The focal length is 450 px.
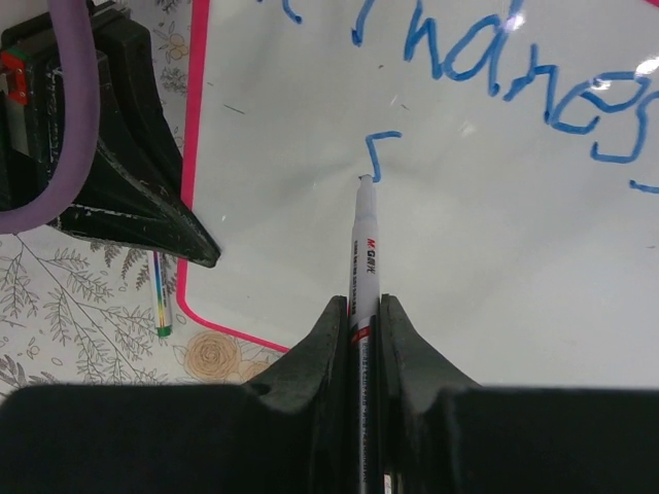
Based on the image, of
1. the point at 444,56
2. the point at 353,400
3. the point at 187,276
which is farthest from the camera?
the point at 187,276

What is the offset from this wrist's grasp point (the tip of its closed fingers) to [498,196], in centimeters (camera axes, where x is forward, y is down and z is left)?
(4.4, -4.3, -6.4)

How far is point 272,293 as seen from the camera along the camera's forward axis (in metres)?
0.280

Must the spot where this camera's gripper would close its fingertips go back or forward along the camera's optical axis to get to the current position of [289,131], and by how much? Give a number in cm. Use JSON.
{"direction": "forward", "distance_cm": 4.8}

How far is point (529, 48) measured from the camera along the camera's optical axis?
5.89 inches

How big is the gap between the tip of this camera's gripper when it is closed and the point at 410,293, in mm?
107

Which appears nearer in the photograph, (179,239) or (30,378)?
(179,239)

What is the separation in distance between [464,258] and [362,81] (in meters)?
0.103

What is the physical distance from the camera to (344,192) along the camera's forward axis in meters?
0.212

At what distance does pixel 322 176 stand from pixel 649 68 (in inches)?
5.26

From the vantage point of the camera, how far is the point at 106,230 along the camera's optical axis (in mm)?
248

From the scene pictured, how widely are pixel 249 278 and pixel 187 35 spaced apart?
7.39 inches

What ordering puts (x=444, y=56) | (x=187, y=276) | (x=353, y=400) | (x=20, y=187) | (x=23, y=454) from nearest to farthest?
(x=23, y=454) < (x=353, y=400) < (x=444, y=56) < (x=20, y=187) < (x=187, y=276)

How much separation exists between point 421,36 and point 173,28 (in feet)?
0.782

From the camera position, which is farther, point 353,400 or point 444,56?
point 444,56

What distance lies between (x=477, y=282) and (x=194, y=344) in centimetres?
21.6

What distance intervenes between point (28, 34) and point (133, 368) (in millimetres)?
235

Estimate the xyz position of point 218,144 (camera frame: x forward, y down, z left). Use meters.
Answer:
(0.211, -0.047, 0.051)

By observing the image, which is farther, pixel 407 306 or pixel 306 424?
pixel 407 306

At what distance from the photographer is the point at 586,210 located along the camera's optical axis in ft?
0.613

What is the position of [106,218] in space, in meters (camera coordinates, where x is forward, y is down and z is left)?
(0.242, -0.015, 0.116)

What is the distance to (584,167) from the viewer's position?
6.85 inches

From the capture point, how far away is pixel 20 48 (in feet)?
0.562

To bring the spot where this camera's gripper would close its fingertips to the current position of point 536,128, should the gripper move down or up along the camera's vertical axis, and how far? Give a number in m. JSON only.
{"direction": "up", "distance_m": 0.067}

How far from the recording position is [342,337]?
108 mm

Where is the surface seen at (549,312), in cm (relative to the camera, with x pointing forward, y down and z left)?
(23.4, 3.6, -12.0)

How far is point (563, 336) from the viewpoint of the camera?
0.244m
